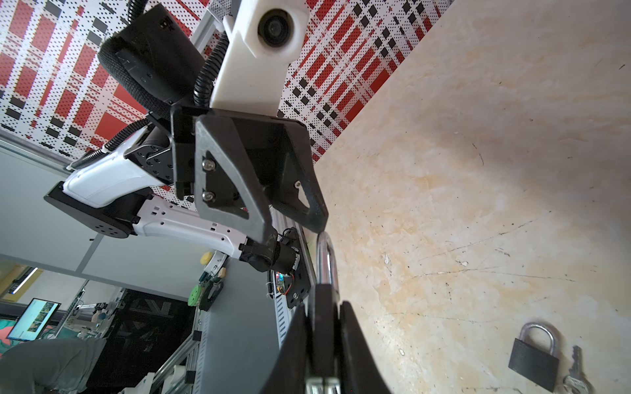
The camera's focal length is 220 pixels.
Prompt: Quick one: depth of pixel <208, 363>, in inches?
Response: about 24.9 inches

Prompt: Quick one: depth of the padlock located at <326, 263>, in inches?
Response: about 4.0 inches

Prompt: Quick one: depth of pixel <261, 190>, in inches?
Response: about 4.6 inches

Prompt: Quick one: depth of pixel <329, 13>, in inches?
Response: about 23.1 inches

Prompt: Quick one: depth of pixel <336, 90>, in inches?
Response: about 27.1 inches

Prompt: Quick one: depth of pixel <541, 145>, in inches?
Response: about 11.7 inches

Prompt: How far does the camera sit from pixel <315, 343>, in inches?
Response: about 2.8 inches

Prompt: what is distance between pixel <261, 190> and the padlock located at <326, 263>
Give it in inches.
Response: about 1.9 inches

